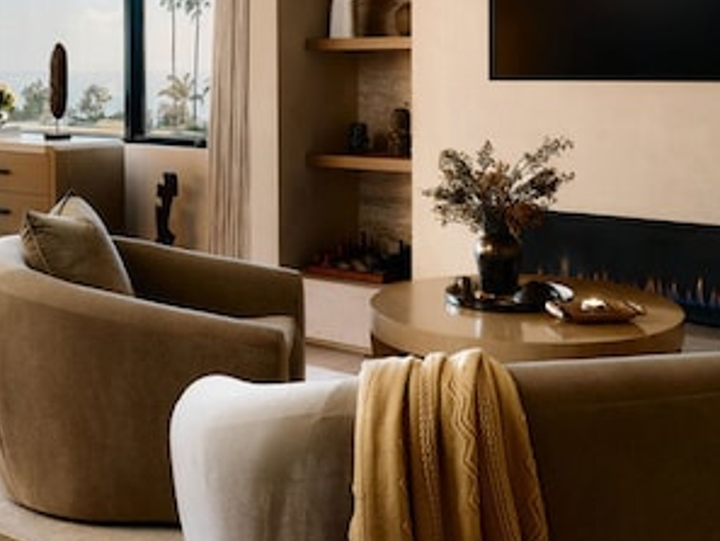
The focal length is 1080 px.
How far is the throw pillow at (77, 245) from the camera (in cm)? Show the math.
Endpoints: (25, 213), (134, 294)
Physical size ~ 37.6 cm
Size in pixels = sqrt((134 - 25)**2 + (294 - 213)**2) = 136 px
Distance = focal length * physical size / size in pixels = 1080 * 37.6 / 136 = 298.6 cm
